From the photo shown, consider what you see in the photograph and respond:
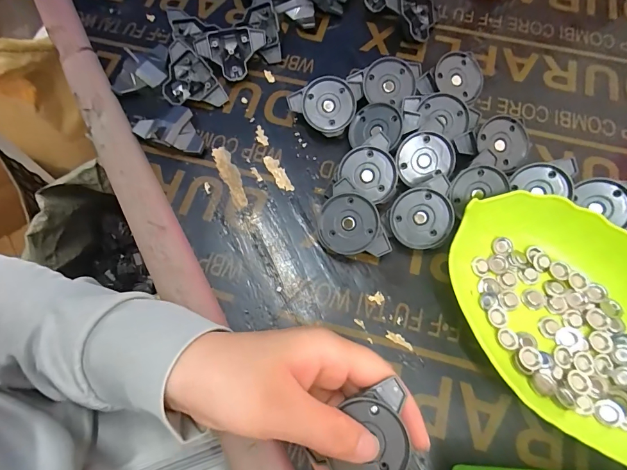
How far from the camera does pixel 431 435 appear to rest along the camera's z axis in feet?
0.72

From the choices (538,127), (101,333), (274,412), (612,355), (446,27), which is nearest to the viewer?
(274,412)

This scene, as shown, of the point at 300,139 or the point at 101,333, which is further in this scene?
the point at 300,139

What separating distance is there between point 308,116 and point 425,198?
114 mm

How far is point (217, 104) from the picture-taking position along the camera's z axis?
0.31m

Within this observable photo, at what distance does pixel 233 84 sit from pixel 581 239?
11.54 inches

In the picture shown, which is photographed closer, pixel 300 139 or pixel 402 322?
pixel 402 322

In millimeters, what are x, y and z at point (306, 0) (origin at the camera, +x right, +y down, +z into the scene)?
(-7, -216, 328)

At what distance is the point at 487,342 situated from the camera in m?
0.23

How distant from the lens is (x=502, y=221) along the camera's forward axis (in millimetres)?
251

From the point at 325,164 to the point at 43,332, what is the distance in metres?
0.22

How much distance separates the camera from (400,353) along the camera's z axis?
0.24m

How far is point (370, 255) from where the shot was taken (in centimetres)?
25.9

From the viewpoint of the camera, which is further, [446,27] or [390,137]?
[446,27]

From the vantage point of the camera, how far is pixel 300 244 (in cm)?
26.4

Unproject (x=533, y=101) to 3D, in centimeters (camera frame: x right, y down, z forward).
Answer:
(19.0, -11.5, 30.8)

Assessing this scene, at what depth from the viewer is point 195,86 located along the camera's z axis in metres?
0.31

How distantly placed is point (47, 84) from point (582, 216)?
2.724 ft

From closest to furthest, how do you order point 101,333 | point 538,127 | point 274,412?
point 274,412, point 101,333, point 538,127

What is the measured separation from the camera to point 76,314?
0.22 meters

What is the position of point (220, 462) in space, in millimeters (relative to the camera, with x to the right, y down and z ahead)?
(-68, 167, 261)

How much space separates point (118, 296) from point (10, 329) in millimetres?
74

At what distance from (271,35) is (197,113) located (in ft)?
0.33
